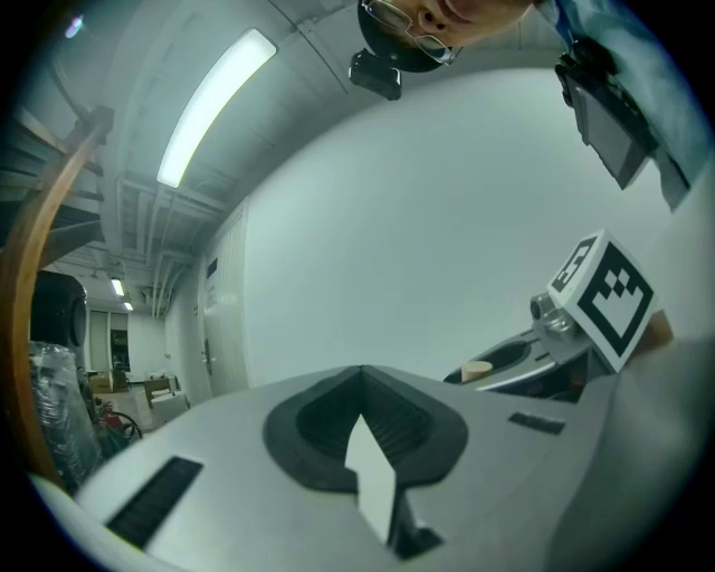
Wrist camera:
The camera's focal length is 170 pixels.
camera range to the point at (x=202, y=237):
79.6 cm
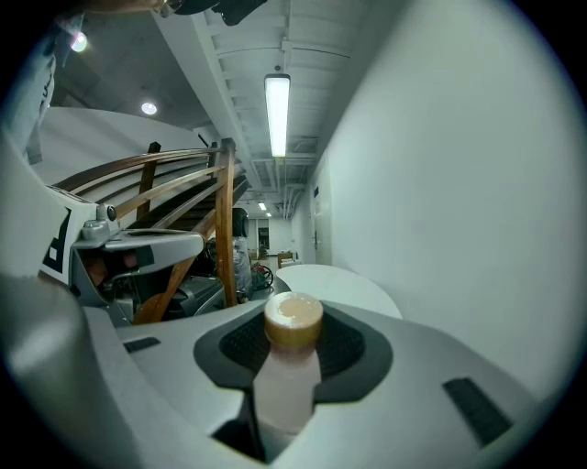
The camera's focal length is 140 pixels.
camera range to the point at (x=225, y=141):
112.4 cm
